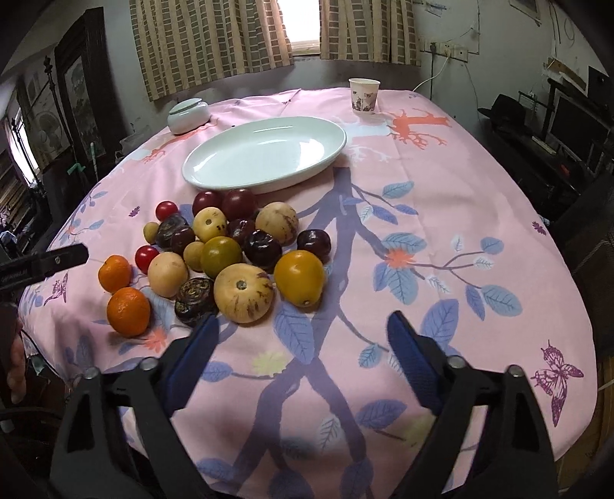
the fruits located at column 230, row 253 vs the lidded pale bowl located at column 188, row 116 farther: The lidded pale bowl
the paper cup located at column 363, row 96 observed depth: 17.2 inches
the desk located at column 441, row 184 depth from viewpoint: 10.1 inches
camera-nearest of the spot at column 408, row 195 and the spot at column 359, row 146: The spot at column 408, row 195
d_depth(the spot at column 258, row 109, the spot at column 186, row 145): 4.3 inches
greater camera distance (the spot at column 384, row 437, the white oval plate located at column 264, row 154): The white oval plate located at column 264, row 154
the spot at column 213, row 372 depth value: 5.2 inches
